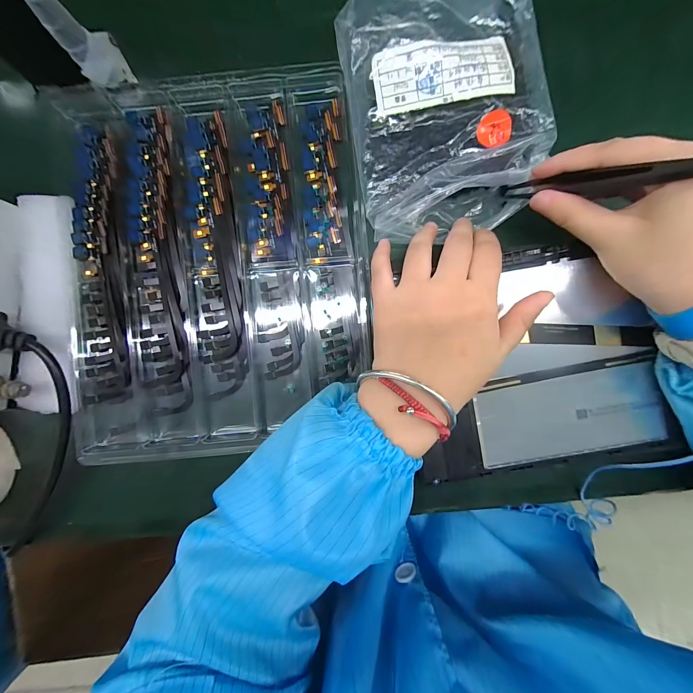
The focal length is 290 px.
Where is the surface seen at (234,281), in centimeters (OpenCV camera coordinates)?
(-8.1, -4.7, 21.1)

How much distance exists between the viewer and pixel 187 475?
0.368m

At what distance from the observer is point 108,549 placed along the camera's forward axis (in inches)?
19.48

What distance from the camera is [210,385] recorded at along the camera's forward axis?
0.221 meters

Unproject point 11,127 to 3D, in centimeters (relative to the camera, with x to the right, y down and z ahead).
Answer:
(-23.3, -15.2, 20.2)

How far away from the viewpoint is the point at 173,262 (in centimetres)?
20.9

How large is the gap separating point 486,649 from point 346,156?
344 millimetres

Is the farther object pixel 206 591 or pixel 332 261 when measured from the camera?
pixel 332 261

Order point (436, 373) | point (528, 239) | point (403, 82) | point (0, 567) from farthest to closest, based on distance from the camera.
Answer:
1. point (0, 567)
2. point (528, 239)
3. point (403, 82)
4. point (436, 373)

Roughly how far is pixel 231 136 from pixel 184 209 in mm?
62

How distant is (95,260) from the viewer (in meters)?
0.207

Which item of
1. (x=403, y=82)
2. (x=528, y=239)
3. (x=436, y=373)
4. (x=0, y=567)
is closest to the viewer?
(x=436, y=373)

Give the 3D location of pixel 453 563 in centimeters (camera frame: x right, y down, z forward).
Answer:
(9.2, 18.5, 24.9)

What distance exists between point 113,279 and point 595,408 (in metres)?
0.350

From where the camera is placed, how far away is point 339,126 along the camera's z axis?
21.3 cm

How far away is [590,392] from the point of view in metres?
0.201

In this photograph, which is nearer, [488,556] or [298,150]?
[298,150]

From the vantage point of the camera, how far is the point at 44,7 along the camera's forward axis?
16.2cm

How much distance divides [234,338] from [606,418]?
26.7 centimetres

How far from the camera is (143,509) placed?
32.6 cm

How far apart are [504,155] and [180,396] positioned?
29.6 centimetres

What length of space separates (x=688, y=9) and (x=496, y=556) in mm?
536
